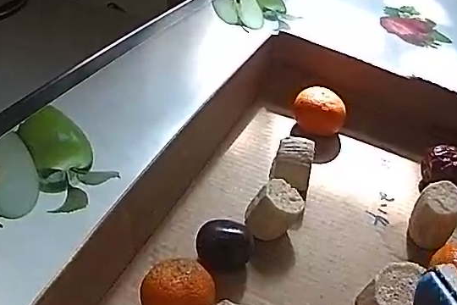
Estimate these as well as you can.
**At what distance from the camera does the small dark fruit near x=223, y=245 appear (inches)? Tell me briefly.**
The small dark fruit near x=223, y=245 is at a depth of 9.2 inches.

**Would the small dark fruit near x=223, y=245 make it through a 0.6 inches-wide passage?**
nope

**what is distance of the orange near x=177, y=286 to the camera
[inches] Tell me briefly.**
The depth of the orange near x=177, y=286 is 8.0 inches.

